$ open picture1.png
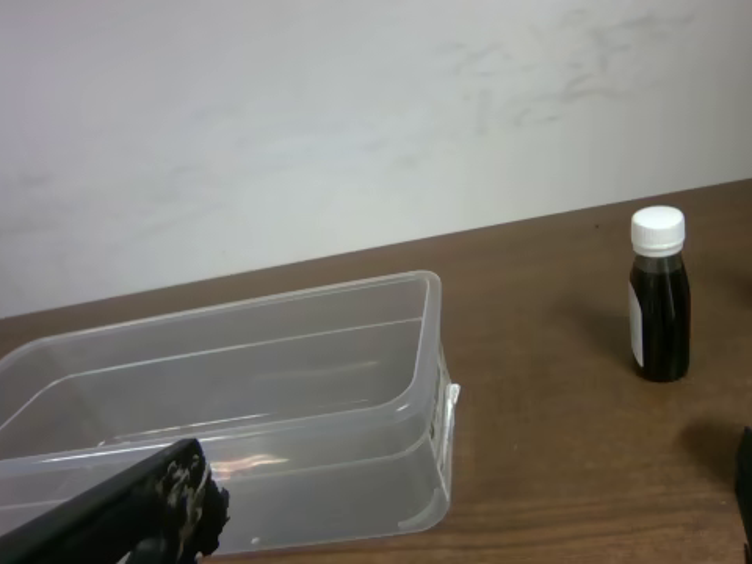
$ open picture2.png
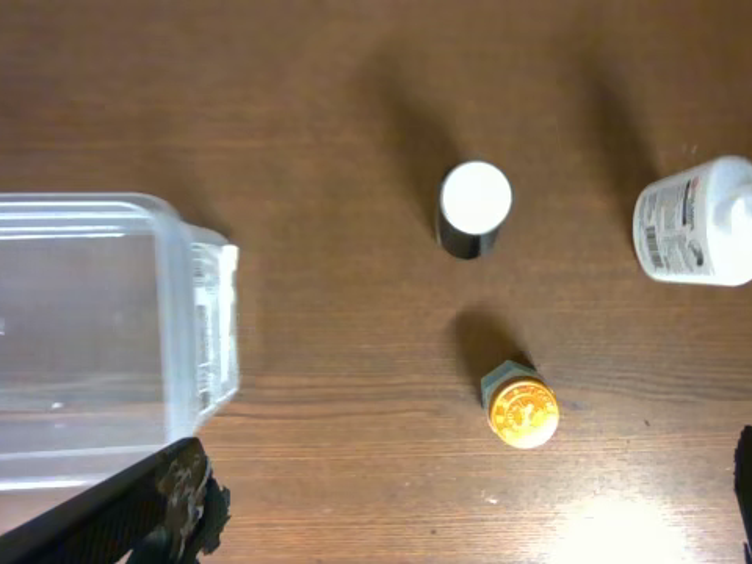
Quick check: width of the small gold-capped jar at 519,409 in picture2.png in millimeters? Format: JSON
{"estimate_mm": 53}
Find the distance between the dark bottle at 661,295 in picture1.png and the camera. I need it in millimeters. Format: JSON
{"estimate_mm": 309}
